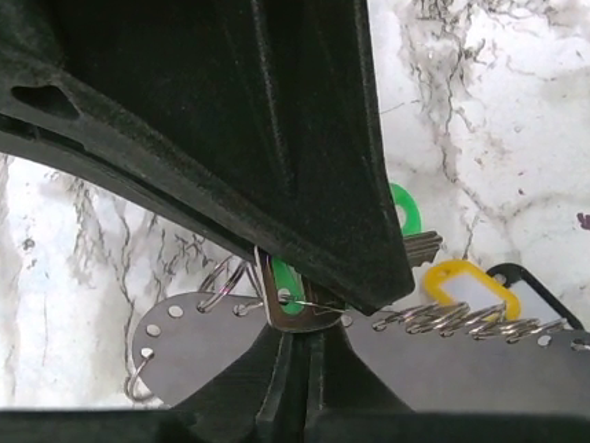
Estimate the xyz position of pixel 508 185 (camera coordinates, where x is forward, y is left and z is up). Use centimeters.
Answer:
(23.3, -9.4, 1.6)

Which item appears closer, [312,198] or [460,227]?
[312,198]

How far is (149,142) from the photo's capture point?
8.9 cm

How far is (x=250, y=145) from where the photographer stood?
10.4cm

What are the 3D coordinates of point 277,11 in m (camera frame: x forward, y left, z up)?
(0.108, 0.003, 0.041)

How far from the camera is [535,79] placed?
251 millimetres

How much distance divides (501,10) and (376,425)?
0.288m

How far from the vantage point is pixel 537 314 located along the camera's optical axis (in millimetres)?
206

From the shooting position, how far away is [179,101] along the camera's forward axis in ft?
0.322

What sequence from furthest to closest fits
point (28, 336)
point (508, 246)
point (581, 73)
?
1. point (28, 336)
2. point (581, 73)
3. point (508, 246)

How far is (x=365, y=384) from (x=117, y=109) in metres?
0.059

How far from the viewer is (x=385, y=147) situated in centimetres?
25.9

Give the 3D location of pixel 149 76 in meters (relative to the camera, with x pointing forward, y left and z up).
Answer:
(0.096, 0.025, 0.025)

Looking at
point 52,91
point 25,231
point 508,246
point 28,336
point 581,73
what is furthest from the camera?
point 25,231

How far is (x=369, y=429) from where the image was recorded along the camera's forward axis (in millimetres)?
32

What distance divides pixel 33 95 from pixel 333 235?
0.193 ft

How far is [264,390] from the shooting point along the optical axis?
0.288 ft

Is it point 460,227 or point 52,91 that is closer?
point 52,91

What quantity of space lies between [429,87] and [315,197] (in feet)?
0.586

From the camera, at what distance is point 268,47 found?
10.0 centimetres

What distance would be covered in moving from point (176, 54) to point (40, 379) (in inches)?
8.51

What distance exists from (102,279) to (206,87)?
0.647 ft

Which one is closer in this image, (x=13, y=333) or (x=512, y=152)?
(x=512, y=152)
